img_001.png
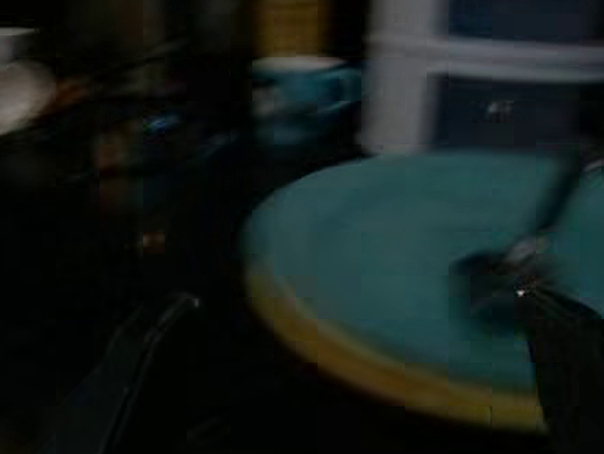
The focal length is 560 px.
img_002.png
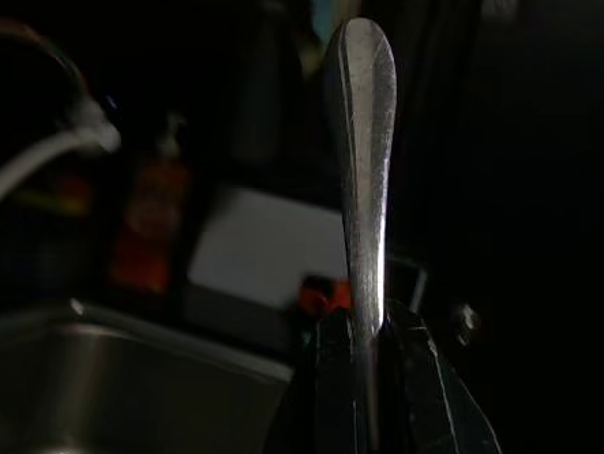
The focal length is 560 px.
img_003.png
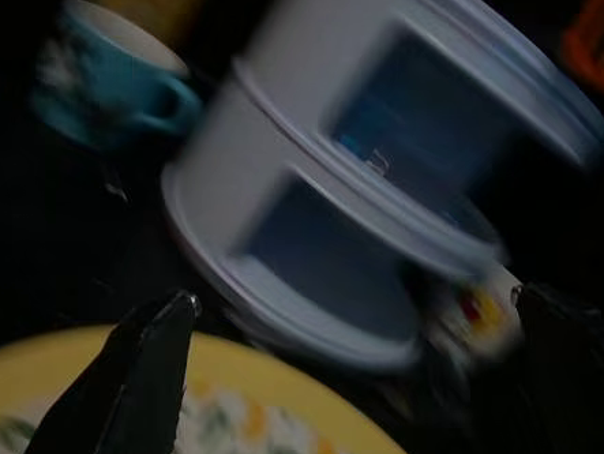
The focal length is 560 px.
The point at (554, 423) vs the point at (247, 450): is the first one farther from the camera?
No
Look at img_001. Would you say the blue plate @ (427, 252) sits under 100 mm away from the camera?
No
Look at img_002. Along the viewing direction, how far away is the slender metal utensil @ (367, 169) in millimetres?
108
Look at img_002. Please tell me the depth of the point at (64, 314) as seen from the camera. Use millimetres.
718
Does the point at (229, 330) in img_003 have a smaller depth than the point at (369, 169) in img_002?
No
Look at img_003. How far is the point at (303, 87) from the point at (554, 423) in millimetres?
249
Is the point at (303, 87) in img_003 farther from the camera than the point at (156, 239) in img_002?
No
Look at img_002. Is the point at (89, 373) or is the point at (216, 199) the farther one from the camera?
point at (216, 199)
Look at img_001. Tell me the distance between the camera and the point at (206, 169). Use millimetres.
505
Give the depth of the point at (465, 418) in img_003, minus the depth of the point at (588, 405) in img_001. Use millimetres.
357
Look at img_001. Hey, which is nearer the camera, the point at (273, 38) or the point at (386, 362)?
point at (386, 362)
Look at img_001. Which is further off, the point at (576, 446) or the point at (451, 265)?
point at (451, 265)
